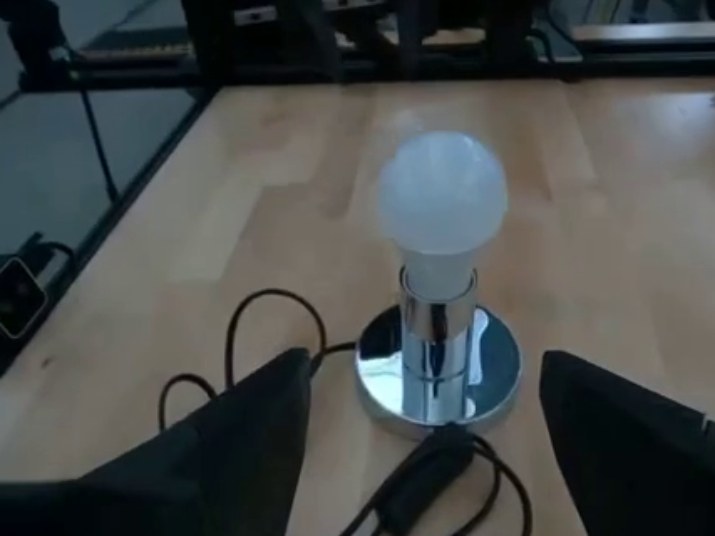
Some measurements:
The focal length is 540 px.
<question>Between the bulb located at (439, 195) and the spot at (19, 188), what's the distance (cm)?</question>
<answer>220.4 cm.</answer>
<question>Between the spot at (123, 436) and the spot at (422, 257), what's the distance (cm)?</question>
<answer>20.4 cm.</answer>
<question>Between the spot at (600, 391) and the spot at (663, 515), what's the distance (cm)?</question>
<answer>2.0 cm.</answer>
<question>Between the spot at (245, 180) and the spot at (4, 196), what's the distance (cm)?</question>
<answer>185.8 cm.</answer>
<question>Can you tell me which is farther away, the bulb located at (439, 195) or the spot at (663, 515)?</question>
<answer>The bulb located at (439, 195).</answer>
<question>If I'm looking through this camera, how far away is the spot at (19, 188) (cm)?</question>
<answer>200.9 cm.</answer>
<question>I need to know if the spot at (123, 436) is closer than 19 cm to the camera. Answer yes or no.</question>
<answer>No.</answer>
